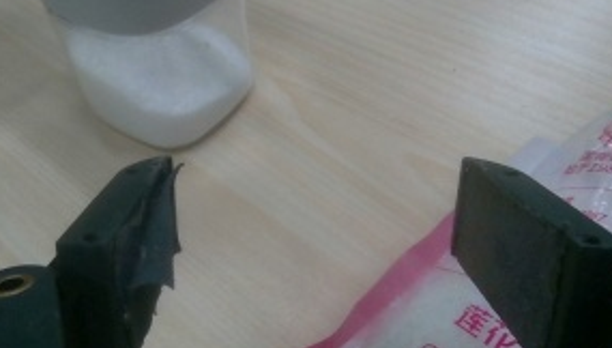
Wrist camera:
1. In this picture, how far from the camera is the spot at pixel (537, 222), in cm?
7.6
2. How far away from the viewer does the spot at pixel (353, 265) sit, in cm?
18.7
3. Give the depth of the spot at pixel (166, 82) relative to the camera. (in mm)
192
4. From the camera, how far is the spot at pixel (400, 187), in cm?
21.0
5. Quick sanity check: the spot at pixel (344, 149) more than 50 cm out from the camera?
No.
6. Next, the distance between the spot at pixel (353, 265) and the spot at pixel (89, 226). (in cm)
13.1
